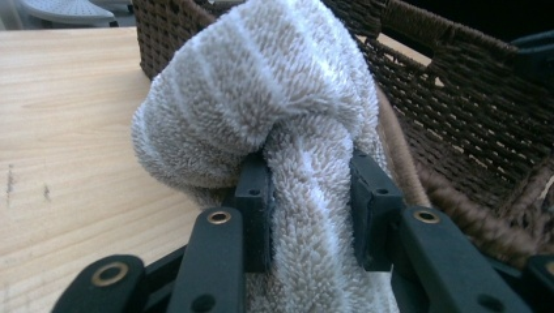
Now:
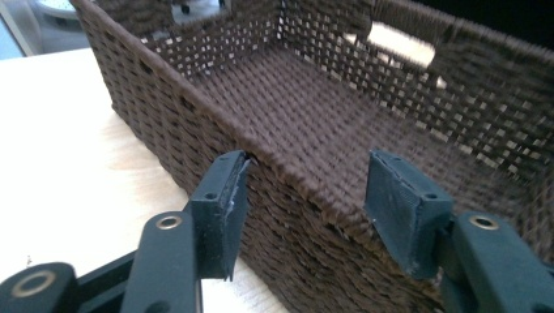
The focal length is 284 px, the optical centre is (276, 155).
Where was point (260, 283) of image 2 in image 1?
hidden
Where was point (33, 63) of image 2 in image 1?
[39, 35]
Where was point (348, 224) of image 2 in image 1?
moved
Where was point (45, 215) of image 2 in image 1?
[58, 157]
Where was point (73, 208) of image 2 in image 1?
[86, 152]
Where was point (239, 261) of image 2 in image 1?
hidden
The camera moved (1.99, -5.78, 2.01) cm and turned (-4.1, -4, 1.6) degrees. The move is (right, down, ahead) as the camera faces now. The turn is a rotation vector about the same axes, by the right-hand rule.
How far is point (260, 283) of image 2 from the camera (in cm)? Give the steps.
Match in image 1: hidden, so can't triangulate
Depth by eye ≈ 20.4 cm
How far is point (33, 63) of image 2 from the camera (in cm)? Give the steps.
Match in image 1: (39, 35)
Lens distortion: small
Without the rotation = (39, 35) rotated by (4.1, 4, -1.6) degrees = (61, 24)
Parallax in y = 24 - 63 = -39 px
Pixels from centre = 24 - 155 = -131 px
Depth = (focal length * move down - pixels from centre * move ahead) / parallax = (284 * (-5.78) - (-131) * 2.01) / (-39) = (-1641.52 - (-263.31)) / (-39) = -1378.21 / (-39) = 35.3 cm
